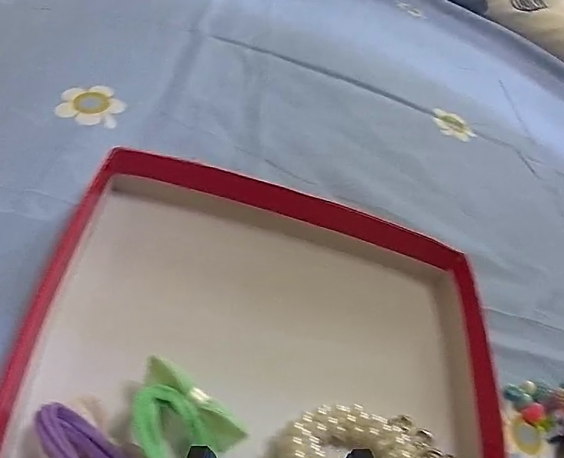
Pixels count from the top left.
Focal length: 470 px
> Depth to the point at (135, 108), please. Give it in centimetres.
30 centimetres
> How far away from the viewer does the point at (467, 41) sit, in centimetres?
65 centimetres
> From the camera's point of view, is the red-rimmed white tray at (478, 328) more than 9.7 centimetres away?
Yes
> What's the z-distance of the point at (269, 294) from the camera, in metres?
0.24 metres
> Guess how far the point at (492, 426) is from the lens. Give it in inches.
8 inches
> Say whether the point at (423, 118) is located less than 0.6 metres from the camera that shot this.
Yes
